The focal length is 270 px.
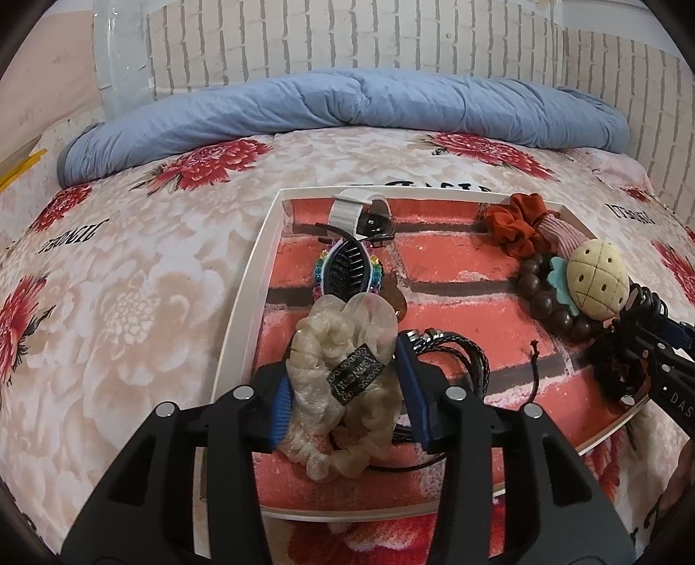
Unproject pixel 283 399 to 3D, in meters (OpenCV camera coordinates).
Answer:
(-0.022, 0.043, 0.085)

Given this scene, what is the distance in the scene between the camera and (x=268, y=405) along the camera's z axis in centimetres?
7.6

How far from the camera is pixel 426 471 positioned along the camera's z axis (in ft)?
0.320

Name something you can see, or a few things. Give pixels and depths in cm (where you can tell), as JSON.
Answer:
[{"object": "rainbow hair clip", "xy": [347, 267], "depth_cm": 15.2}, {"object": "red scrunchie", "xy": [516, 224], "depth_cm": 19.7}, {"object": "shallow white-rimmed tray", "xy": [243, 304], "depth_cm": 14.1}, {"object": "cream scrunchie", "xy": [342, 383], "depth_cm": 10.5}, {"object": "brick-pattern wall", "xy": [347, 39]}, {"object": "brown bead bracelet", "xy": [539, 286]}]

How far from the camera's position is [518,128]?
52.4 cm

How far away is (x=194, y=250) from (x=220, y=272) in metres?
0.050

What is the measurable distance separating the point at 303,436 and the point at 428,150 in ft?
1.577

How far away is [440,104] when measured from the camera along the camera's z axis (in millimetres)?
514

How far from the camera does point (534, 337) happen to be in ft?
0.491

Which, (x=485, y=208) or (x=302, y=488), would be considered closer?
(x=302, y=488)

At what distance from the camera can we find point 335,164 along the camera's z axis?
0.371 m

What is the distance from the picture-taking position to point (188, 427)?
6.3 cm

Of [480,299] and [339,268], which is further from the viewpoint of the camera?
[480,299]

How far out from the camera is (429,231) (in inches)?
9.42

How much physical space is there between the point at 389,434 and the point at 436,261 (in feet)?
0.475

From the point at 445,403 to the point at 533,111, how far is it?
82.1cm

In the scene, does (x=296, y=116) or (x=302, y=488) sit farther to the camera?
(x=296, y=116)

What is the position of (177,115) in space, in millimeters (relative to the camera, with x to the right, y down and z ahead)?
(-425, -402, 479)
